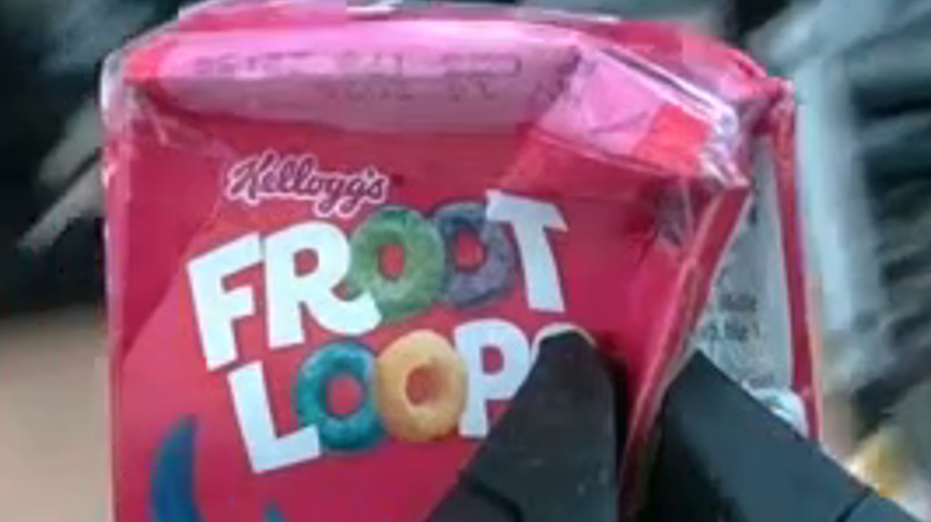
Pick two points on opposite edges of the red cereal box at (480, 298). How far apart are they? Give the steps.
Physical size ≈ 7.1 cm
Opposite edges: (109, 309), (801, 289)
Size in the image = √((801 − 109)² + (309 − 289)²) = 692 px
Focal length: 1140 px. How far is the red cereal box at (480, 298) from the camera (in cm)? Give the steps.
Distance = focal length × physical size ÷ size in the image = 1140 × 7.1 ÷ 692 = 11.7 cm
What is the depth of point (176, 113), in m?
0.115
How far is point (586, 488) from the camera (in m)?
0.075
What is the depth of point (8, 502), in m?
0.466
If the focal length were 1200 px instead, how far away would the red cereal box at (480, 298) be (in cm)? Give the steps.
Distance = focal length × physical size ÷ size in the image = 1200 × 7.1 ÷ 692 = 12.3 cm
